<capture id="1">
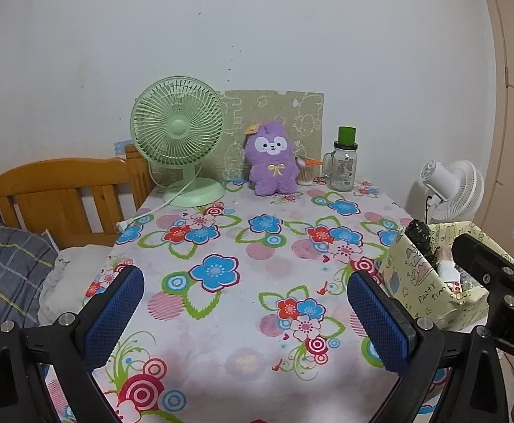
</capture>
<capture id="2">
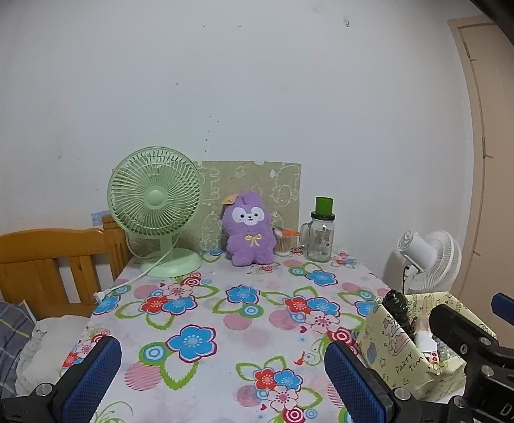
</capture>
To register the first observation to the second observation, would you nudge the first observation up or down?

Down

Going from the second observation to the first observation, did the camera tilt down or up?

Down

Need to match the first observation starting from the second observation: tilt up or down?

Down

